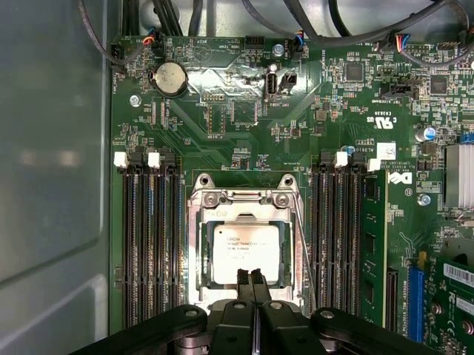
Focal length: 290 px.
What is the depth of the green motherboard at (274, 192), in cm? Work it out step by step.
True size ≈ 22.8 cm
Opposite edges: (111, 190), (444, 196)
Size in the image = sqrt((444 - 111)^2 + (196 - 190)^2) = 333 px
Depth = focal length * true size / size in the image = 290 * 22.8 / 333 = 19.9 cm
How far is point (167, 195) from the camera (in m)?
0.20
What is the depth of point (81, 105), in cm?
16.5
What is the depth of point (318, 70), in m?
0.20
